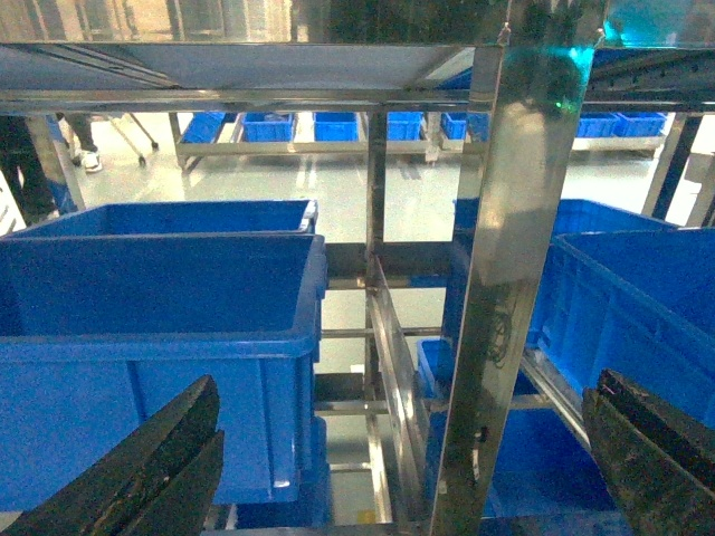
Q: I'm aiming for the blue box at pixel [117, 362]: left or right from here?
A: left
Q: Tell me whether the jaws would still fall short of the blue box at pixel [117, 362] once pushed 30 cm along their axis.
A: no
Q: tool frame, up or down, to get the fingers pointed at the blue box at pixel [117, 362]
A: down
